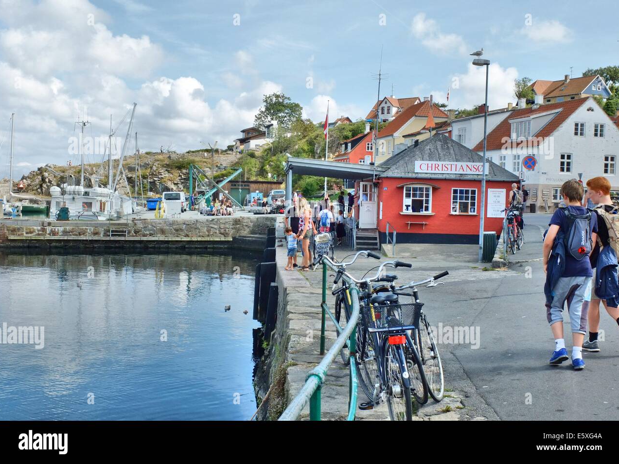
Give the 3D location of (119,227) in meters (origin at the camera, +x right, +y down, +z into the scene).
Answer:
(-15.20, -0.35, 46.86)

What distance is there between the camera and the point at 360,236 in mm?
25982

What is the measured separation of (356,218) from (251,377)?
16977mm

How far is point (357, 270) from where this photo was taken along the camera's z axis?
57.4 feet

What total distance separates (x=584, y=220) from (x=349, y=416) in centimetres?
429

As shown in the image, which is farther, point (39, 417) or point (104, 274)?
point (104, 274)

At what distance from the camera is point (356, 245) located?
25544 mm

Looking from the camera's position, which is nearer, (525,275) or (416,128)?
(525,275)

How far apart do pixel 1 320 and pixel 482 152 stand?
142ft

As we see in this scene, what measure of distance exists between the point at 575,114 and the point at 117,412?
4349 centimetres

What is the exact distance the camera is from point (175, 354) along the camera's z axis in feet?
52.8

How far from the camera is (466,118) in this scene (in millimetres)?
53607

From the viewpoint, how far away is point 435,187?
85.5ft

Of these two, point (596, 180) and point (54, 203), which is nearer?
point (596, 180)

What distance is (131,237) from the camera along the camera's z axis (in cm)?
4624

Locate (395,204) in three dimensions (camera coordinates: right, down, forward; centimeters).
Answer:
(380, -123, 2604)

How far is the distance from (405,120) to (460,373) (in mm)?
66567

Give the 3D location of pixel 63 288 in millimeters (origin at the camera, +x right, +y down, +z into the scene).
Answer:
(-11566, 2674, 27561)

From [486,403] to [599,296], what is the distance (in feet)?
7.51

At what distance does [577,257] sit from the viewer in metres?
6.11

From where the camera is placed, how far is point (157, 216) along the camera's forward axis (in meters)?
50.6

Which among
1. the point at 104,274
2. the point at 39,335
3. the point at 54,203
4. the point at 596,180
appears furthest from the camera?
the point at 54,203

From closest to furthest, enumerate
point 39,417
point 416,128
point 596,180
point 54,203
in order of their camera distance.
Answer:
point 596,180, point 39,417, point 54,203, point 416,128
